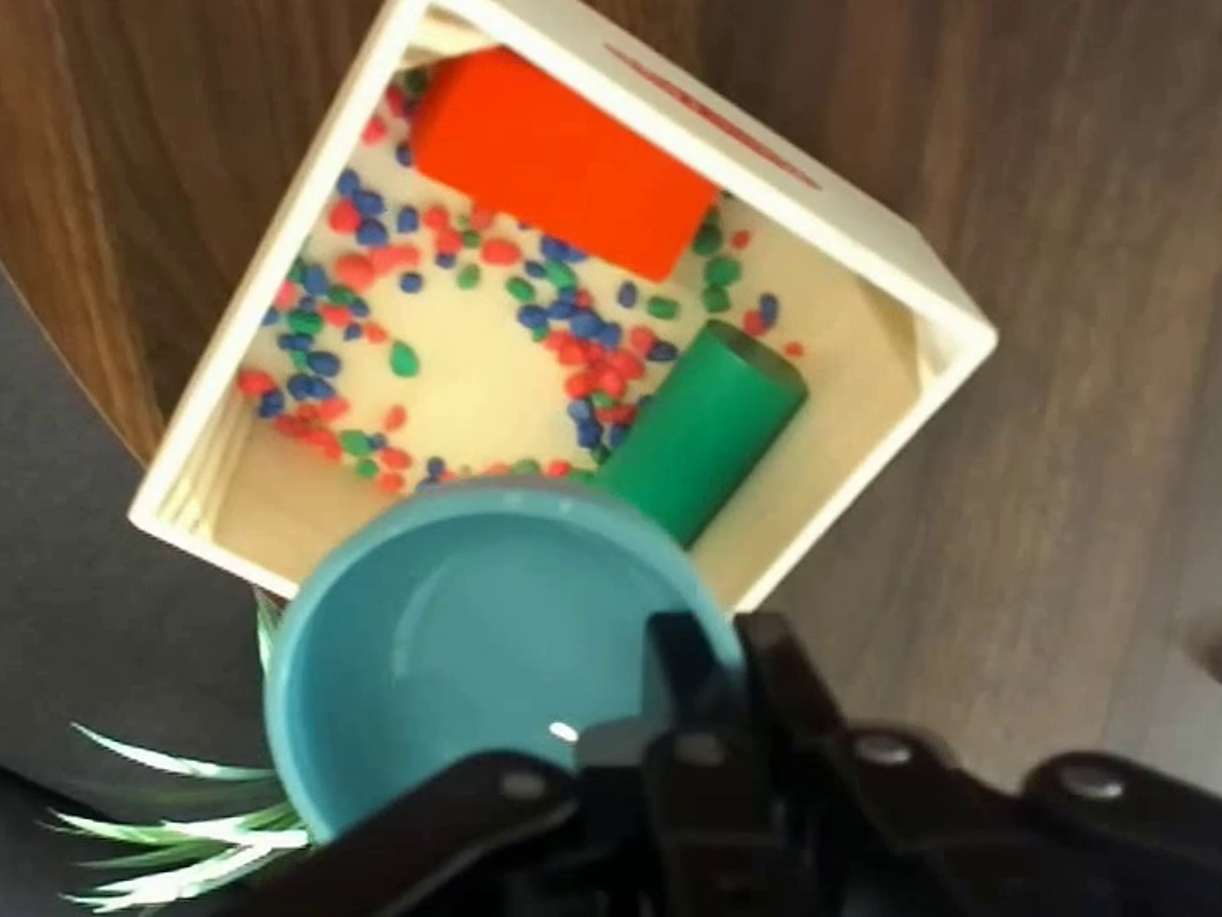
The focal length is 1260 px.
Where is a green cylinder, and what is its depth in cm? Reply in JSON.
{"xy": [718, 412], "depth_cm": 29.8}
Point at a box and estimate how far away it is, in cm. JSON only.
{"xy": [244, 498], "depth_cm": 29.9}
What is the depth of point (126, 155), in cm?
29.3
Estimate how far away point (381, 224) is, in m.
0.297
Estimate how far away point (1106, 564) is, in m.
0.358
